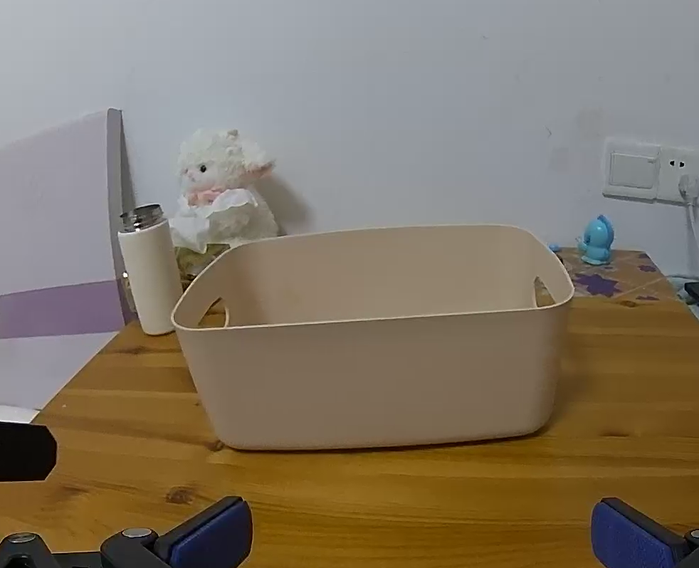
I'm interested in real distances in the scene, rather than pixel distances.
What distance separates point 196,49 from point 92,93? Tell me briefly. -> Straight-line distance, point 196,49 to point 92,93: 0.224 m.
What distance separates point 499,470 from point 278,396? Tell me briefly. -> Straight-line distance, point 499,470 to point 278,396: 0.169 m.
What distance separates point 623,35 from point 231,253? Tell me briefly. -> Straight-line distance, point 623,35 to point 231,253: 0.628 m.
closer one? point 92,93 / point 278,396
Use a full sentence. -> Between point 92,93 and point 278,396, the one closer to the camera is point 278,396.
